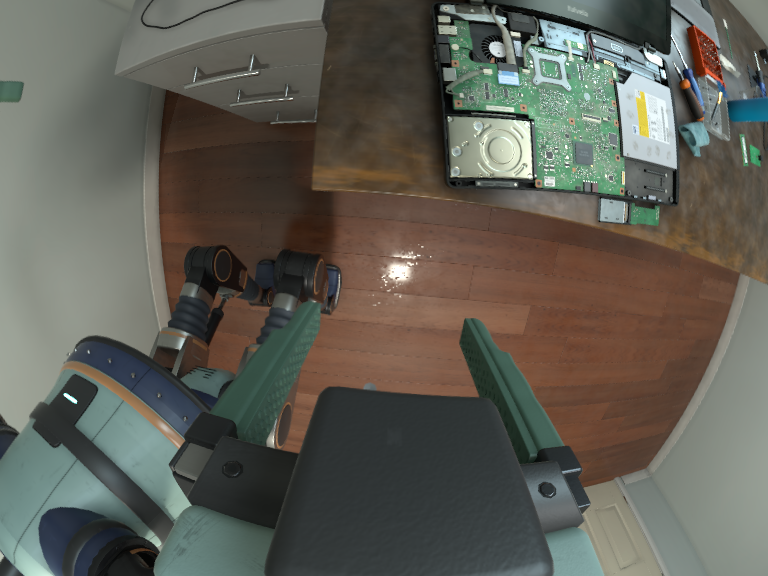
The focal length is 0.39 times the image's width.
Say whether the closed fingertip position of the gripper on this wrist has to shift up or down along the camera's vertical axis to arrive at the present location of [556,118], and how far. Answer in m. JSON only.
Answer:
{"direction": "up", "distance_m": 0.222}

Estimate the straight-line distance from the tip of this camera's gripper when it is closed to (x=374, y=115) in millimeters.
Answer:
258

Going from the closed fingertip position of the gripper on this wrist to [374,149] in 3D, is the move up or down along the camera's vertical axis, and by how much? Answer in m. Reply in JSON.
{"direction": "up", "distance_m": 0.179}

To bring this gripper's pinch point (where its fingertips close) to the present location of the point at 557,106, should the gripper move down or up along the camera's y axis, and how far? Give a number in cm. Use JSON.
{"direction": "up", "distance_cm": 23.7}

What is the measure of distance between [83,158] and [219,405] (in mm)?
1249

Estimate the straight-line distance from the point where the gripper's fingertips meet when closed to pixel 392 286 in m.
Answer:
0.993

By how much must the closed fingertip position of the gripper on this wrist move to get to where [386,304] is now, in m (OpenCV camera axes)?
(0.006, 0.045, 1.017)

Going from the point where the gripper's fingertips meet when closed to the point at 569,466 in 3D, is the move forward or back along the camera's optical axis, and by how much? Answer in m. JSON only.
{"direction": "back", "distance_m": 0.105}

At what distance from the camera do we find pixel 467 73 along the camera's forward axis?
264 millimetres

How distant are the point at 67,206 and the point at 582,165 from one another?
1368 millimetres

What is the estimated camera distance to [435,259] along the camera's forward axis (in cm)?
111.6

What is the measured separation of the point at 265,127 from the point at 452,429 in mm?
1227

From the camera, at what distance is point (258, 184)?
105.1cm

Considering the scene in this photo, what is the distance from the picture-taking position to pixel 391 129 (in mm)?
308

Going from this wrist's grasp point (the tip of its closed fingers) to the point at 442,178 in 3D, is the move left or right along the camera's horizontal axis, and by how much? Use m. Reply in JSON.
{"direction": "right", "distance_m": 0.063}

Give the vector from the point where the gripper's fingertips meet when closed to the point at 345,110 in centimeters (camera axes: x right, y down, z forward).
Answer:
(-4.9, -22.6, 13.5)

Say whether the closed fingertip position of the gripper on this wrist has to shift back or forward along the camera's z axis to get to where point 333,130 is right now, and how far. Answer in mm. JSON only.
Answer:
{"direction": "forward", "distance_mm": 144}

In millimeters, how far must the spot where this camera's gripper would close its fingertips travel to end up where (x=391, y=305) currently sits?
1019

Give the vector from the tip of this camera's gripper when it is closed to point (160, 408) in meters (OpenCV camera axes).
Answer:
(-0.263, 0.119, 0.091)

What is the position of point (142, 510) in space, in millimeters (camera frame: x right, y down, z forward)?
(-260, 240, 181)
